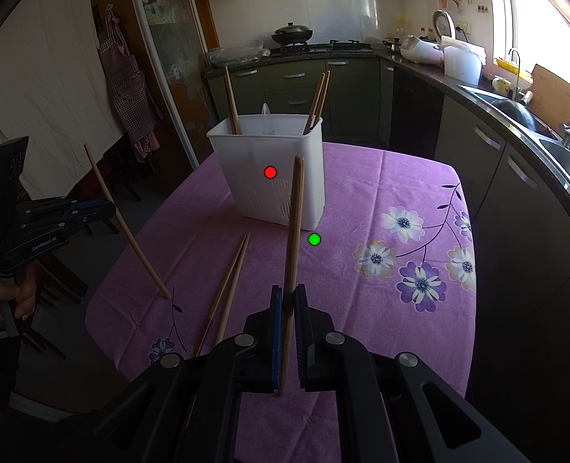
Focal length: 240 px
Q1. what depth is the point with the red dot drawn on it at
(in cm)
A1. 28.4

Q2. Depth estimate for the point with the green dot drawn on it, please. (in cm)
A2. 33.9

